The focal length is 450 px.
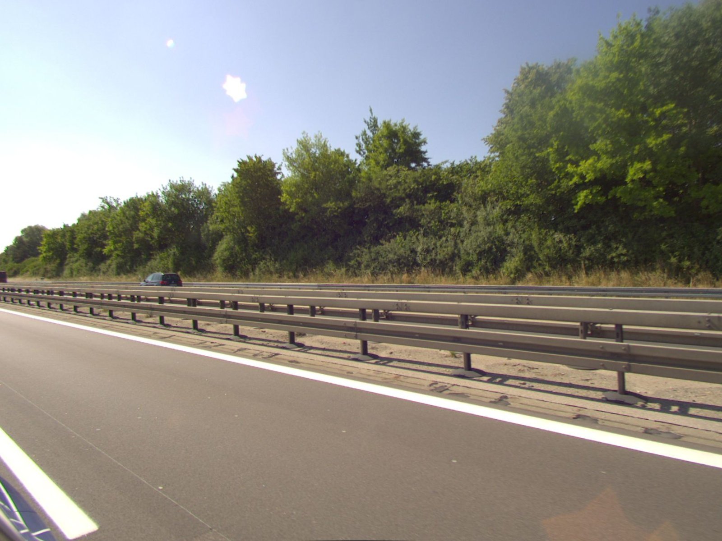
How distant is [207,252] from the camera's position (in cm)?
4851

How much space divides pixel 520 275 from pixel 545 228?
10.3 feet

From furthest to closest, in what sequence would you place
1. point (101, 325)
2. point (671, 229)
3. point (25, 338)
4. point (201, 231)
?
point (201, 231), point (671, 229), point (101, 325), point (25, 338)

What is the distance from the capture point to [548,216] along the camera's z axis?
24.6m

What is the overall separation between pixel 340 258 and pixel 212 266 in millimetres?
18340

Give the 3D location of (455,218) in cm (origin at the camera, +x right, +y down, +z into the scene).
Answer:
(605, -324, 2878)

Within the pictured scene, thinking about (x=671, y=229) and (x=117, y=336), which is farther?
(x=671, y=229)

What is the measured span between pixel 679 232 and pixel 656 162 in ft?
10.5

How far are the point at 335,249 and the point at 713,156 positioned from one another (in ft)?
78.9

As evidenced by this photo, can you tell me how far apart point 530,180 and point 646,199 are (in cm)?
538

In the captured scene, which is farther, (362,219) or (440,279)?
(362,219)

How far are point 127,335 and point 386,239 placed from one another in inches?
865

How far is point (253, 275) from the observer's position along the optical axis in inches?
1621

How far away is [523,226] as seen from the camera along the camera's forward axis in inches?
992

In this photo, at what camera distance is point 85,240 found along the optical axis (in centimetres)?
7489

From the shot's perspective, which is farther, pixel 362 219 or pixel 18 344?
pixel 362 219

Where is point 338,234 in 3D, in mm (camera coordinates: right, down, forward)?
(-1786, -2734, 35336)

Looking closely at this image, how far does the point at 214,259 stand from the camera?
44.8 meters

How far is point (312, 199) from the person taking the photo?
35898mm

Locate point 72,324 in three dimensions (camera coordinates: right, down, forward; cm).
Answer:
(-983, 178, 1534)

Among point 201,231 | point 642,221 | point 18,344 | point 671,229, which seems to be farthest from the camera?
point 201,231

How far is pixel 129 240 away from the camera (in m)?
61.1

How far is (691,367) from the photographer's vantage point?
4.47m
